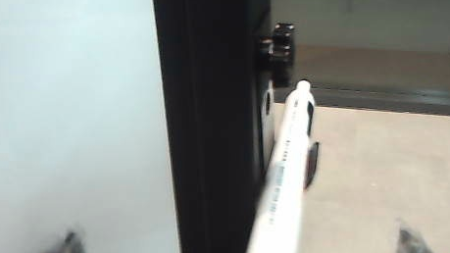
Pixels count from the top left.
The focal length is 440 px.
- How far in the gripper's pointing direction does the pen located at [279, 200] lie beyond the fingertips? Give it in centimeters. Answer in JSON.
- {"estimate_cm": 4.1}
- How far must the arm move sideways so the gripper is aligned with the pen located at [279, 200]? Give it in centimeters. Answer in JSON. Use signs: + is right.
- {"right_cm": 0.8}
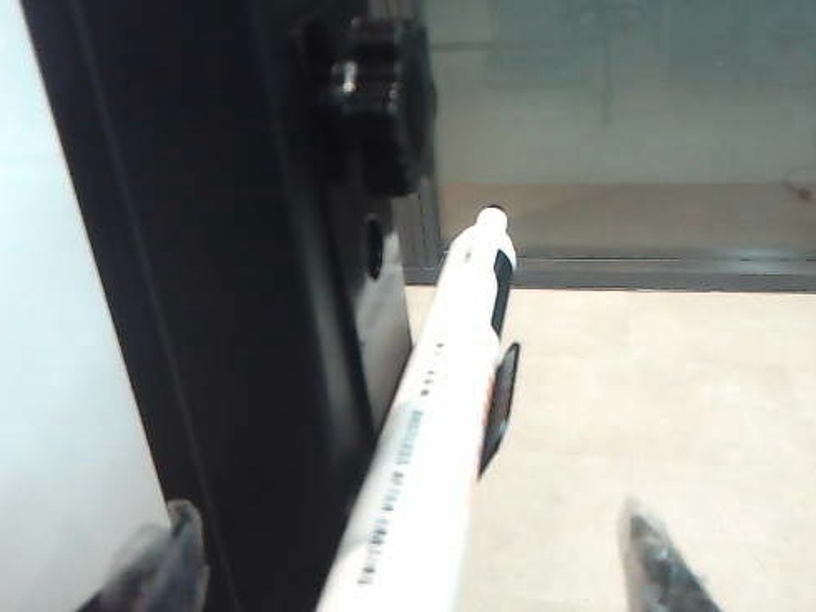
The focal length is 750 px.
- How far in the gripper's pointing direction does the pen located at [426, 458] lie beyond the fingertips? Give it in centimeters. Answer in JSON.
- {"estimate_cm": 0.6}
